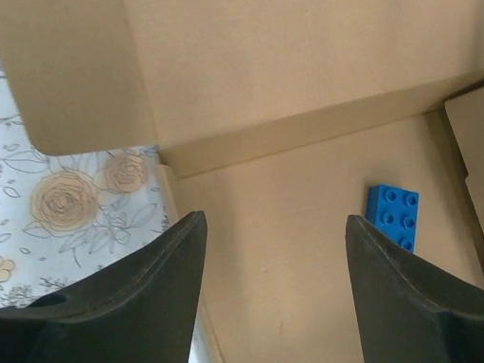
Q1. As pictured, are the gripper fingers to the right or the left of the small blue brick seen at 392,203?
A1. left

Q2. so is the box seen at 269,56 more than 2.1 inches from the fingertips in a straight line or what?
A2. Yes.

Q3. On screen, relative to the box seen at 269,56, is the small blue brick seen at 392,203 up or down?
A3. down

